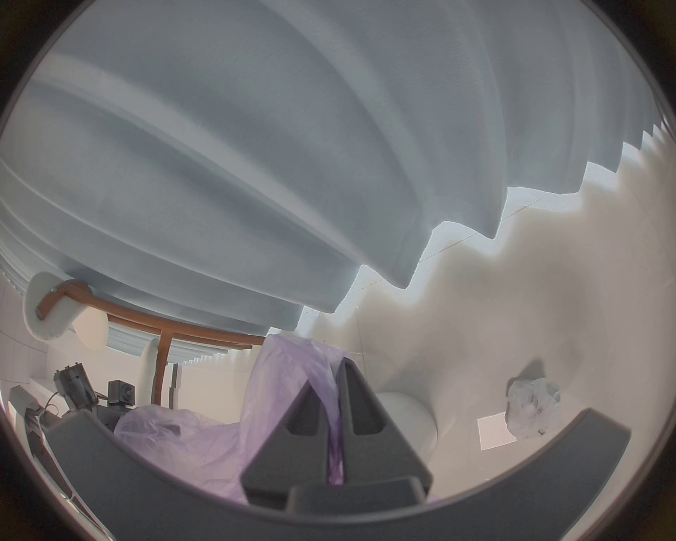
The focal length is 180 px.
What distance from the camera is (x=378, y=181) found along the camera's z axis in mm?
243

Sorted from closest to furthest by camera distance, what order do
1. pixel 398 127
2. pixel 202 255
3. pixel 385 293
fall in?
pixel 398 127, pixel 202 255, pixel 385 293

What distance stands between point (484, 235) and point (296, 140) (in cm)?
37.8

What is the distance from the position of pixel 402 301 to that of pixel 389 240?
0.178m

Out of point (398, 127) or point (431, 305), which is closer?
point (398, 127)

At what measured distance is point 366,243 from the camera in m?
0.267

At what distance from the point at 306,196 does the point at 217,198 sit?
167 mm

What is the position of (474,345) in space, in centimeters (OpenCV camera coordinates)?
(26.0, 14.1, 27.9)

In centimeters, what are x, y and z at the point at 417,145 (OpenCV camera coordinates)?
(11.4, -18.0, 21.6)

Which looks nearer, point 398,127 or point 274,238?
point 398,127

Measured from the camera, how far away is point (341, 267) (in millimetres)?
462

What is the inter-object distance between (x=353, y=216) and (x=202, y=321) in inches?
17.65

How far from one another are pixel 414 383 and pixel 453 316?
0.529 feet

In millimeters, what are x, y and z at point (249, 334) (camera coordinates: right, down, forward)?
(-264, 188, 494)

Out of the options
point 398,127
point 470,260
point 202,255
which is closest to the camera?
point 398,127

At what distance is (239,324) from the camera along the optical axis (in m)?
0.465

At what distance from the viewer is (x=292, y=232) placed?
0.339 metres

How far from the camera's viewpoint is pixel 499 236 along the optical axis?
0.999 ft

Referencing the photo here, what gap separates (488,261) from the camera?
309 millimetres

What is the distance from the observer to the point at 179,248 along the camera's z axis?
230 millimetres

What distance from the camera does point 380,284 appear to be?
1.566ft

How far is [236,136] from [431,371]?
462mm

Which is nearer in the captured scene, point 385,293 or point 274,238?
point 274,238
